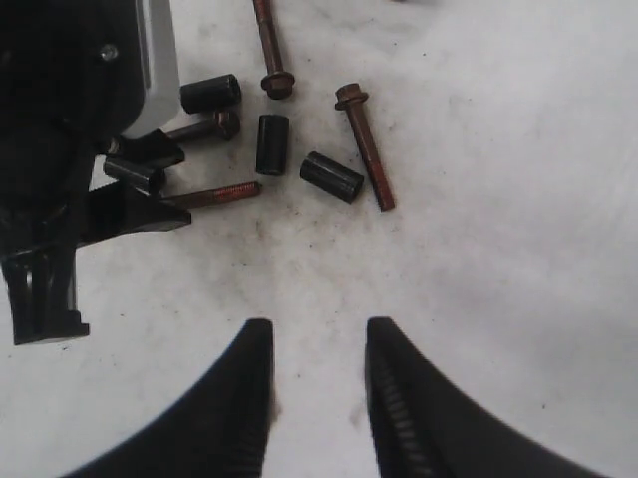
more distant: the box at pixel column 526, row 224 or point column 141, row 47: Not in this picture.
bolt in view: Yes.
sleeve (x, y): column 331, row 176
